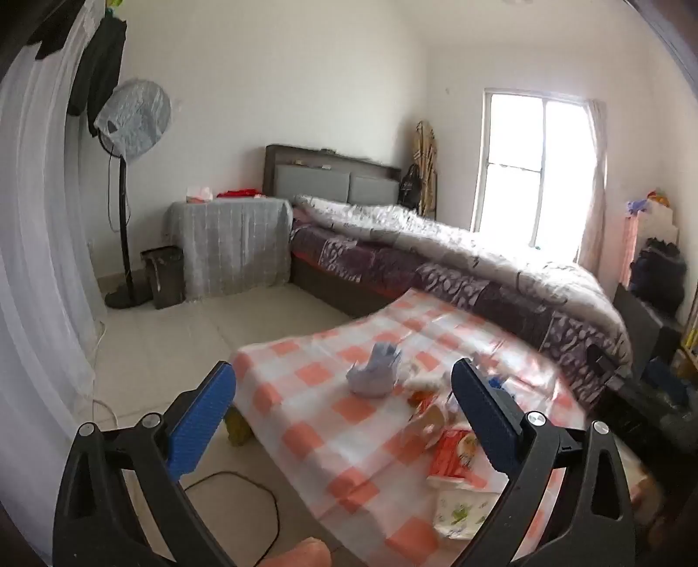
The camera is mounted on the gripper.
**Question:** What distance is point 478,238 from the camera at?
**Answer:** around 188 cm

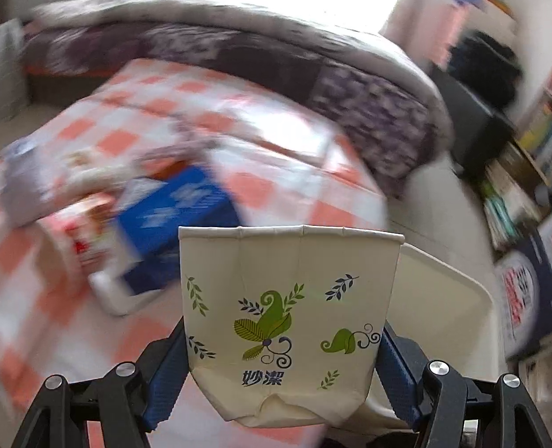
**Question:** What distance is point 486,186 from the camera at?
**Answer:** around 98 cm

